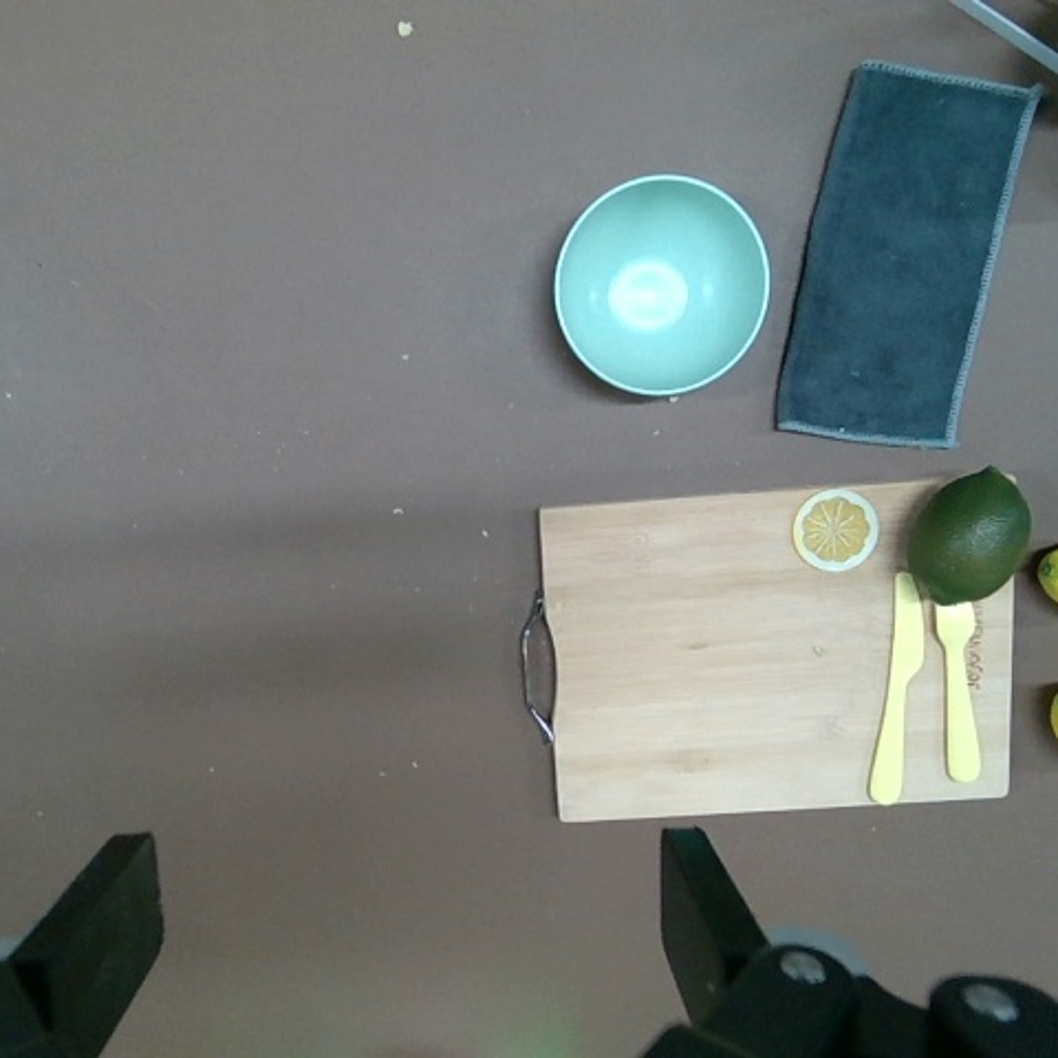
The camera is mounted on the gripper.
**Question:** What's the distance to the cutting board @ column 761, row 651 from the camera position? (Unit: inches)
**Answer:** Looks like 24.0 inches.

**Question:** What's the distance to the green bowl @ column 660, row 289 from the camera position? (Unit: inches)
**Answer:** Looks like 22.6 inches.

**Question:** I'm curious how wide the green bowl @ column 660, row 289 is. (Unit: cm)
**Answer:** The green bowl @ column 660, row 289: about 13.4 centimeters.

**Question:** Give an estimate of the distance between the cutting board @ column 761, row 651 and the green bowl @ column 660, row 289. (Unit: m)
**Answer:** approx 0.264 meters

